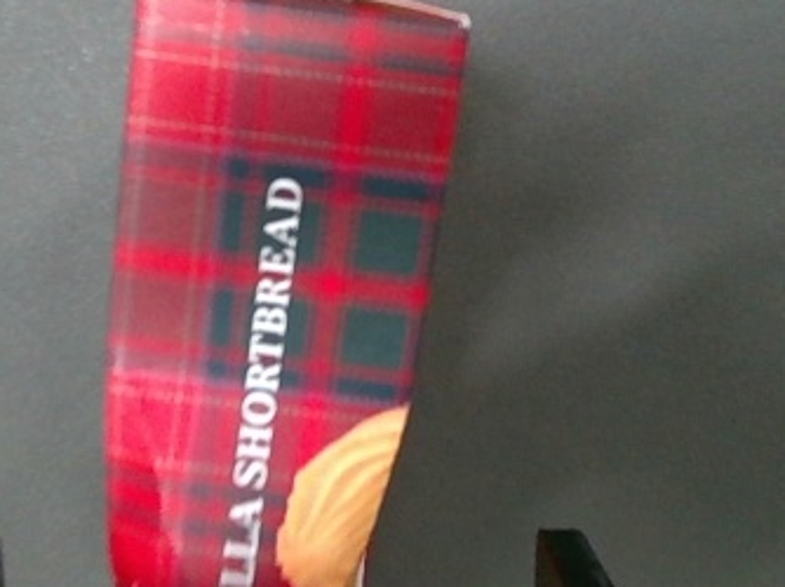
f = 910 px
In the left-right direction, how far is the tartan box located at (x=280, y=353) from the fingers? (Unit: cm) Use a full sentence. For the fingers to line up with the tartan box located at (x=280, y=353), the hand should shift 0.6 centimetres right.
